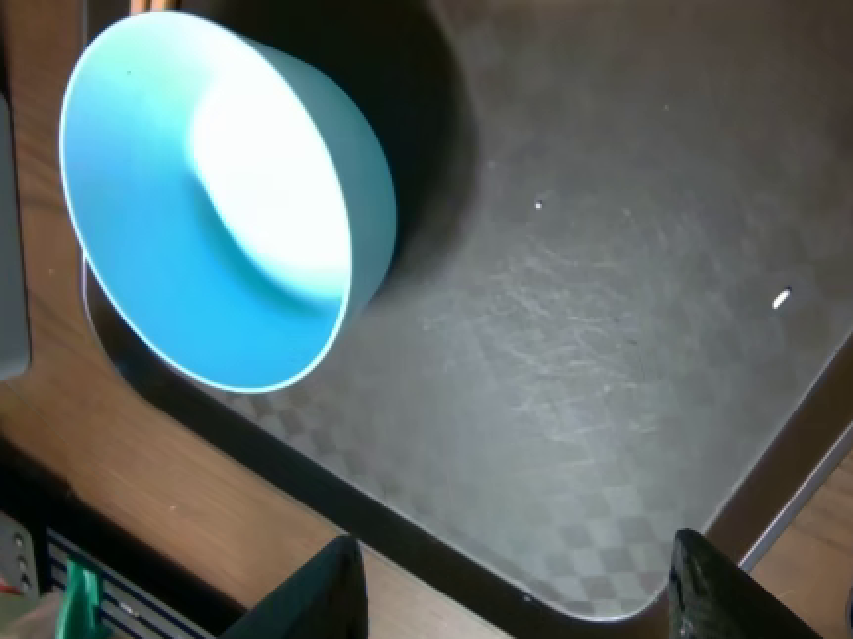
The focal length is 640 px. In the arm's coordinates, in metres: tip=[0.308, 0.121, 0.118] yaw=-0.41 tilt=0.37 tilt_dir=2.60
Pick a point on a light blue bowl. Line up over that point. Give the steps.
Light blue bowl: at (226, 179)
Going straight down, the gripper lands at: (653, 322)
Gap right in the picture ≈ -0.169 m
Gap up in the picture ≈ 0.037 m
Picture right, in the arm's axes = (cos(yaw), sin(yaw)) = (cos(-0.41), sin(-0.41)) = (0.917, -0.399)
Picture up, in the arm's axes = (-sin(yaw), cos(yaw)) = (0.399, 0.917)
Move = gap right × picture right + gap up × picture up = -0.169 × (0.917, -0.399) + 0.037 × (0.399, 0.917) = (-0.140, 0.101) m
New position = tip + move = (0.308, 0.121) + (-0.140, 0.101) = (0.168, 0.222) m
Distance to move = √((-0.140)² + 0.101²) = 0.173 m
Lined up to begin with (within 0.02 m)? 0.173 ≥ 0.02, so no
